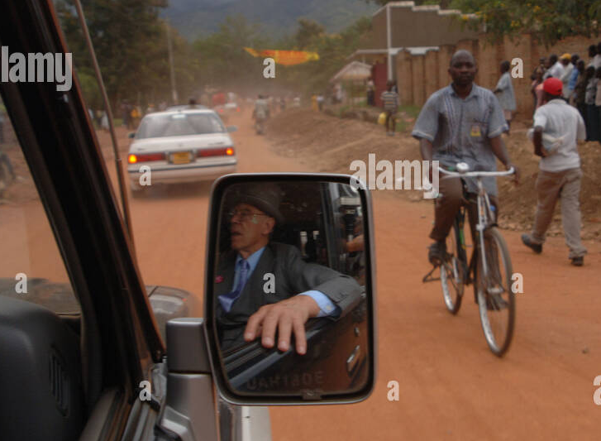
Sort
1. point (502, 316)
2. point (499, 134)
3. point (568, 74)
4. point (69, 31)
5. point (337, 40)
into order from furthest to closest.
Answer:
1. point (337, 40)
2. point (568, 74)
3. point (499, 134)
4. point (502, 316)
5. point (69, 31)

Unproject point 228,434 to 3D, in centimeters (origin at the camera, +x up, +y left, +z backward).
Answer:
(-55, 18, -217)

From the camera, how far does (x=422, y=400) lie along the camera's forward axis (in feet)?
16.0

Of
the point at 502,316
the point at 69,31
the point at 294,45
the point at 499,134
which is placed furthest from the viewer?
the point at 294,45

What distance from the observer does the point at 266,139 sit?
32.1 m

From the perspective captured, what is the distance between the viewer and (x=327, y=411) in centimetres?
485

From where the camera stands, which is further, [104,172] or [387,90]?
[387,90]

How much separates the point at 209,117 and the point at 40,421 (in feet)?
44.2

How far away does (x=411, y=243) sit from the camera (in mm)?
10014

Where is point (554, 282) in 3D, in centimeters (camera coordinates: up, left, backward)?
(-60, -243, -768)

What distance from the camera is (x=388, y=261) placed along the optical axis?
29.5 ft

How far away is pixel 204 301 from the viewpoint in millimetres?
1664

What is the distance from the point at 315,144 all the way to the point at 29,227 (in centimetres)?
2474

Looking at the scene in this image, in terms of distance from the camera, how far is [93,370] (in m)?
1.77

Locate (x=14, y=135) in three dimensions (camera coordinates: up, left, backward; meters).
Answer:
(0.16, 0.52, -1.59)

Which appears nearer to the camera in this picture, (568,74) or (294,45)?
(568,74)

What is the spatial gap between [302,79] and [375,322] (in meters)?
67.9

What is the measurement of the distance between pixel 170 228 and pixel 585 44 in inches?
500

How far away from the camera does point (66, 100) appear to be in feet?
5.01

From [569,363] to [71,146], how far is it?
4480mm

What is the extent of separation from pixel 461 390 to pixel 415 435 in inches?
28.2

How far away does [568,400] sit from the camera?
466cm

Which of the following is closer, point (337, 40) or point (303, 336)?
point (303, 336)
